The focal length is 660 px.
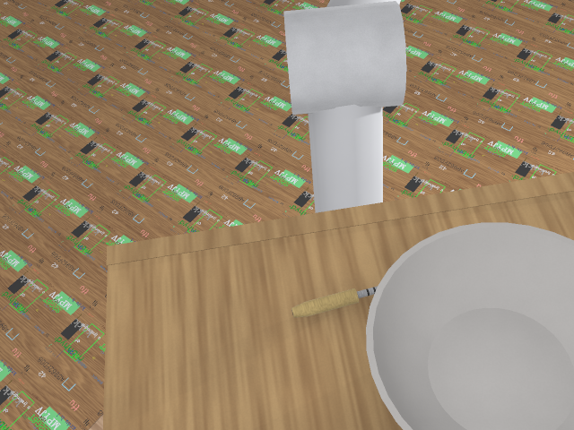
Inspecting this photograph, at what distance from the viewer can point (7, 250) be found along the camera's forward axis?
6.026ft

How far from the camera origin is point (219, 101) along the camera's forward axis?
2.13m

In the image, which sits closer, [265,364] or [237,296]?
[265,364]

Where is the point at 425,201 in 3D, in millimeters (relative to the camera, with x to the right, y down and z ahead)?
(77, -8, 367)

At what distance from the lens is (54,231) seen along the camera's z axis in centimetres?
186.4

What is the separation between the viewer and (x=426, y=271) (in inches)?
12.40

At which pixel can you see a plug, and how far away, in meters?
(330,302), 0.326 meters

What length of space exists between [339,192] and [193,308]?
0.24m

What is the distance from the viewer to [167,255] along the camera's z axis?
0.36 m

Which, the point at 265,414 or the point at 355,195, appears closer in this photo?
the point at 265,414

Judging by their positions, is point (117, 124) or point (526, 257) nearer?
point (526, 257)

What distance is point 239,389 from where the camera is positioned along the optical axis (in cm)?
31.0

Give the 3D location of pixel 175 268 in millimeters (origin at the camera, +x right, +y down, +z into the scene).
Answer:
(-60, 29, 354)

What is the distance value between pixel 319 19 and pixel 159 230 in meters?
1.42

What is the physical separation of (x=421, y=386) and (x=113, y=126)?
1.94 m

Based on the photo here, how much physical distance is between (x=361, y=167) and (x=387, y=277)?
25.2 cm

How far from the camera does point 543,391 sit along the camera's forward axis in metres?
0.29

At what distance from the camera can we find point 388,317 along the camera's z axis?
0.30m
